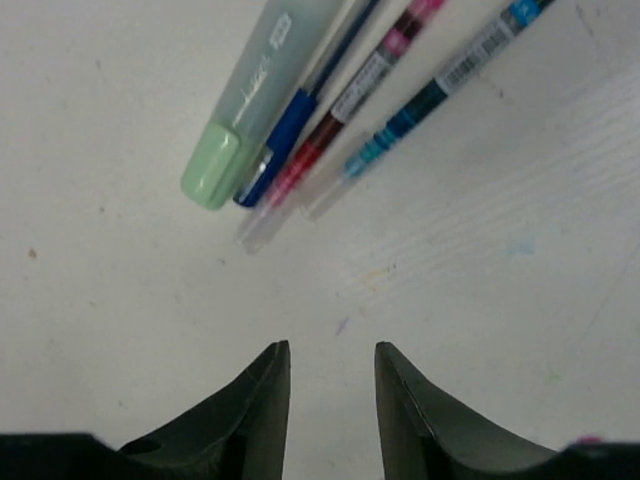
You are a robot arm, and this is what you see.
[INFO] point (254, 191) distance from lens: 23.4 cm
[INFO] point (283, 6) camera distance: 18.8 cm
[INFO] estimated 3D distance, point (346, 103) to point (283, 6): 4.2 cm
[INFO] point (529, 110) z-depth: 18.9 cm
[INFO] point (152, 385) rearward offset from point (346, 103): 13.2 cm
